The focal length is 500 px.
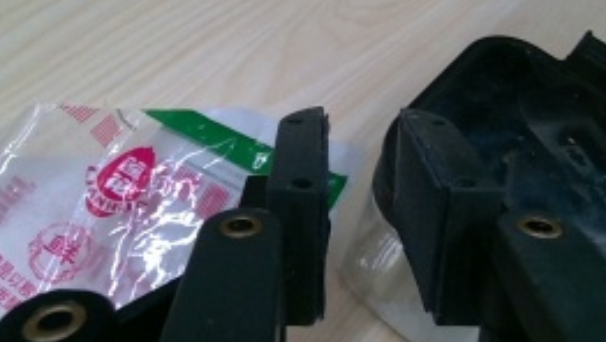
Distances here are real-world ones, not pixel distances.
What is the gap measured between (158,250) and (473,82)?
0.11 metres

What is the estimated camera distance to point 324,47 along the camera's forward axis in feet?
0.88

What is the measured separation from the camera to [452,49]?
0.28 meters

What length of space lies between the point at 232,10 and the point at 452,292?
9.06 inches

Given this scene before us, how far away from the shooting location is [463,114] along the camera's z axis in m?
0.14

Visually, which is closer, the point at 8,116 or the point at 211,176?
the point at 211,176

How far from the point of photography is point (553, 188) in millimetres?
126

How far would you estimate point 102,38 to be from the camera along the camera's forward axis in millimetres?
256

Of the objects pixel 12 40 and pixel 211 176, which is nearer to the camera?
pixel 211 176

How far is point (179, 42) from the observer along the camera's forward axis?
0.849ft

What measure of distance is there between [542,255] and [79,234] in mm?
151

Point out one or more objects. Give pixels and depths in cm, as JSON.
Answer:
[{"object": "packet", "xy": [70, 211], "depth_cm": 17.5}]

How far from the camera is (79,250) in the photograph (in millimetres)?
170

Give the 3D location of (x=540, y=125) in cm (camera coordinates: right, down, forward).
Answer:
(6.6, -1.3, 13.6)

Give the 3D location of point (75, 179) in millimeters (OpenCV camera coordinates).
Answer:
(-79, 3, 178)

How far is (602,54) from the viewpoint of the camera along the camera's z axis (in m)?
0.15
